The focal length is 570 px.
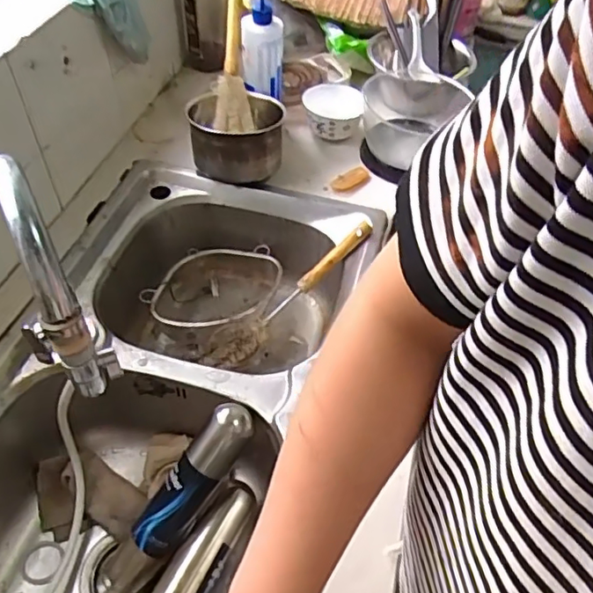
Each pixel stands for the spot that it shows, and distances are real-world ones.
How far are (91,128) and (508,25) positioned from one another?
988 mm

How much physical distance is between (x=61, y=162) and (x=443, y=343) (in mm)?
669

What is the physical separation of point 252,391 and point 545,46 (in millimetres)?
516

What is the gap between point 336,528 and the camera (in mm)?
348

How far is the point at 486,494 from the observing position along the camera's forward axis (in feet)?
0.95

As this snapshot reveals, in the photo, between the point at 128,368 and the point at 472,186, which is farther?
the point at 128,368

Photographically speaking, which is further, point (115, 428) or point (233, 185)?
point (233, 185)

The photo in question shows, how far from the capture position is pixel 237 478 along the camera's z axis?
0.73 m

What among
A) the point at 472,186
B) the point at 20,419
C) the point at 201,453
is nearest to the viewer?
the point at 472,186

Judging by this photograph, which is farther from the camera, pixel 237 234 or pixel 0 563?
pixel 237 234

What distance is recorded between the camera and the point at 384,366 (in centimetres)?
32.7

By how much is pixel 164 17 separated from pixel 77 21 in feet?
0.87

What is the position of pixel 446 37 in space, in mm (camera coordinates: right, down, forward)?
(278, -478, 1037)

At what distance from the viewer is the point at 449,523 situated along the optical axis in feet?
1.07

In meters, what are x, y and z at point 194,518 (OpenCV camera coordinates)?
(-0.121, 0.267, 0.693)

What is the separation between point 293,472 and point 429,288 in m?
0.14

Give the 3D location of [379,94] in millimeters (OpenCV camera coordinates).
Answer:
(140, -337, 946)

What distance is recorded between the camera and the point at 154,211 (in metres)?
0.88

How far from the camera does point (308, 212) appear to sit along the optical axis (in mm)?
863

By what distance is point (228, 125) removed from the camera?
89.3 cm

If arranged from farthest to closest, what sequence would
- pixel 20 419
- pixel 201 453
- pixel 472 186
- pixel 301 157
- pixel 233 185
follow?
pixel 301 157 > pixel 233 185 > pixel 20 419 > pixel 201 453 > pixel 472 186

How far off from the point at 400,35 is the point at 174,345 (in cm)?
70.2

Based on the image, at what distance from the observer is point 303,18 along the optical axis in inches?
43.44
